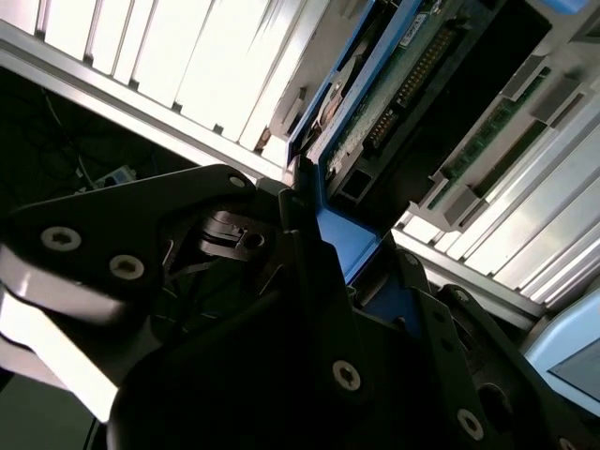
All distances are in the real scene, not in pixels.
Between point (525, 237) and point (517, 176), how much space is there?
71 millimetres

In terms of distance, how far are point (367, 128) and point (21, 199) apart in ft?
5.08

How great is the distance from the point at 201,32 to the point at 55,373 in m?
0.29

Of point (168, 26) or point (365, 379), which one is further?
point (168, 26)

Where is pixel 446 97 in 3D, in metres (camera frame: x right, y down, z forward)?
(0.044, -0.038, 0.111)

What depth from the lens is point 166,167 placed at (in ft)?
4.07

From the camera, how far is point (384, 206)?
13.0 centimetres

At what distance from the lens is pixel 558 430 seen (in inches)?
3.21

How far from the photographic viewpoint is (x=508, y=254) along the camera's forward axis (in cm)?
38.5

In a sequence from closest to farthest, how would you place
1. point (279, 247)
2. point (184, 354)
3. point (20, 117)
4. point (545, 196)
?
point (184, 354) → point (279, 247) → point (545, 196) → point (20, 117)

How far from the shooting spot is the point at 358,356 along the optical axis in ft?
0.23

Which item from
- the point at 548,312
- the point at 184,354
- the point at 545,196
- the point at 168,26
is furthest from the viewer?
the point at 548,312

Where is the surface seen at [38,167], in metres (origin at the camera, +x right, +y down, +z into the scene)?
(-0.880, -0.190, 1.242)

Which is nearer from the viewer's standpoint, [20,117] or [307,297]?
[307,297]

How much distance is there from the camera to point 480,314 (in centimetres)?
11.7

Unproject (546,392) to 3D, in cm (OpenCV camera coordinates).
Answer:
(6.3, 4.3, 9.3)

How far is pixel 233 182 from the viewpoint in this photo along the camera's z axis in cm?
11.1

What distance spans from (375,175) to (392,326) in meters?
0.05

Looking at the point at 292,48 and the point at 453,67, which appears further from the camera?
the point at 292,48

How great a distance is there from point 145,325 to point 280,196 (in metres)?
0.06

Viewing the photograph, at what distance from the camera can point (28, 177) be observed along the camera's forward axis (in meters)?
1.26

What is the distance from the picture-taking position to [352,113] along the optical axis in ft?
0.50

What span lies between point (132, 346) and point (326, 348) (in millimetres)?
35
